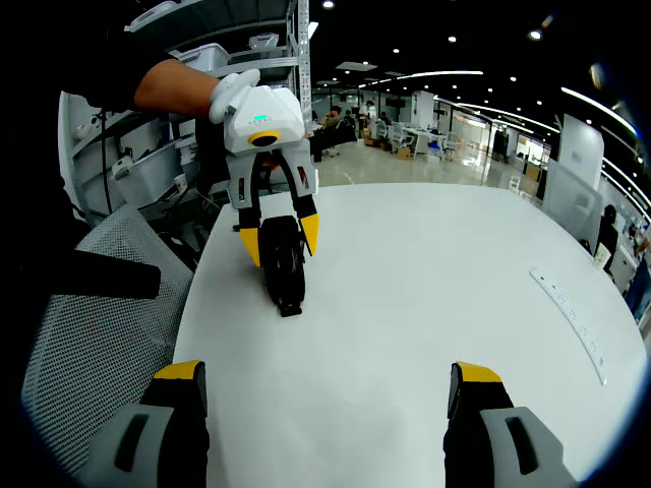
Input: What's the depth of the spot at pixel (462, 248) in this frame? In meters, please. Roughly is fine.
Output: 0.33 meters
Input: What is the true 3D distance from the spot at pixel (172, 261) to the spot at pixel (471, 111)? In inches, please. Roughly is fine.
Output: 252 inches
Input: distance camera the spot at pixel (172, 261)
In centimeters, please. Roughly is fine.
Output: 28 centimeters
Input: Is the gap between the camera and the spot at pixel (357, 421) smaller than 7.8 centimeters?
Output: no
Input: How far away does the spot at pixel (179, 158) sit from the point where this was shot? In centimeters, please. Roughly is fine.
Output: 98 centimeters
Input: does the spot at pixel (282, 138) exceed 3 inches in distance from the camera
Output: yes
